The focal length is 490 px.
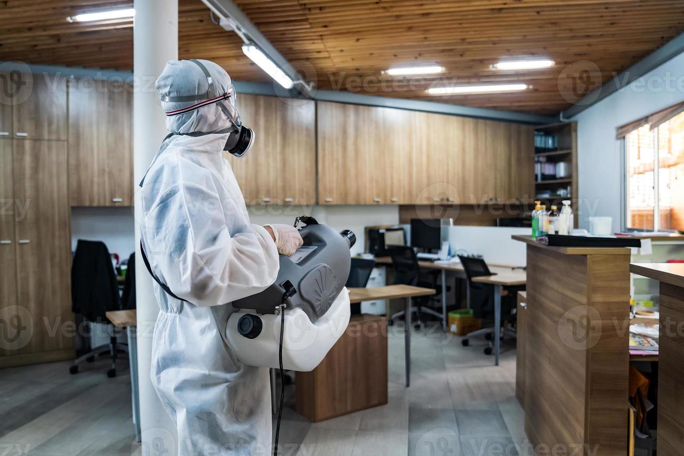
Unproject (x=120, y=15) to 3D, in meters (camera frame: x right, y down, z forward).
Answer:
(-1.70, -1.63, 3.71)

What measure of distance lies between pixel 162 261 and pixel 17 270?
4.17 m

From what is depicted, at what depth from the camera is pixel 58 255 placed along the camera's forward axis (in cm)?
459

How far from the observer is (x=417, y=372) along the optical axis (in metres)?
4.20

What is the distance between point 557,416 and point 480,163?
5.19m

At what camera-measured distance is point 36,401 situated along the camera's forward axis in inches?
141

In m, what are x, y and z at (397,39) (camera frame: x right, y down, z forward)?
(0.49, -1.68, 4.38)

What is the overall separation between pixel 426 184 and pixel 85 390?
4641 mm

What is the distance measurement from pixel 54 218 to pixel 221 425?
405 centimetres

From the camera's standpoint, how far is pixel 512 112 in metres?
7.37

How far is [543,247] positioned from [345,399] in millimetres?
1752

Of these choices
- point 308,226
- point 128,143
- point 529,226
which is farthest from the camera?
point 529,226

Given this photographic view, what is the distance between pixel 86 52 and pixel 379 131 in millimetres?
3428

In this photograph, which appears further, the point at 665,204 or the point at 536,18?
the point at 665,204

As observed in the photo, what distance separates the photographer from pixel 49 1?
3482mm

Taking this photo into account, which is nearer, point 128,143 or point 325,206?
point 128,143

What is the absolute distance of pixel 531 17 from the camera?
392 centimetres

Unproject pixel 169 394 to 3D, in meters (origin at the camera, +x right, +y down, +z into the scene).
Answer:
(-0.49, 0.47, 1.39)

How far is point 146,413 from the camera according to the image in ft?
8.18

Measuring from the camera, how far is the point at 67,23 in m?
3.88

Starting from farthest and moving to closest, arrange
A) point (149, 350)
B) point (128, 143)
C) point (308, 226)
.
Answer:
point (128, 143), point (149, 350), point (308, 226)

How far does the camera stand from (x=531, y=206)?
766 centimetres
